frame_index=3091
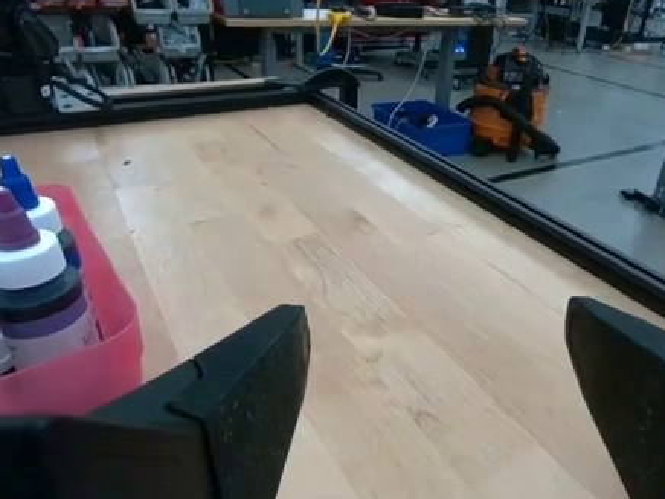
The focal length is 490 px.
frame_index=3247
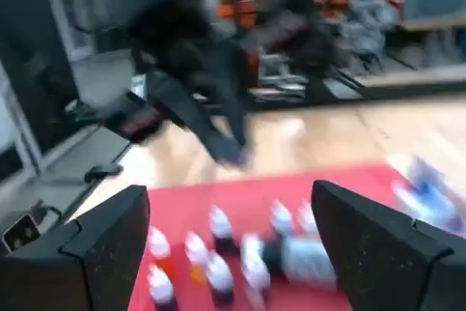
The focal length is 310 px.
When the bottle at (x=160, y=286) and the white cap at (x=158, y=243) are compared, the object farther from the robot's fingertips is the white cap.
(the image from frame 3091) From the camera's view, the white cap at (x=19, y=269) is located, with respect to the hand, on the left.
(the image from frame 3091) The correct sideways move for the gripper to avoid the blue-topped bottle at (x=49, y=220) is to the right.
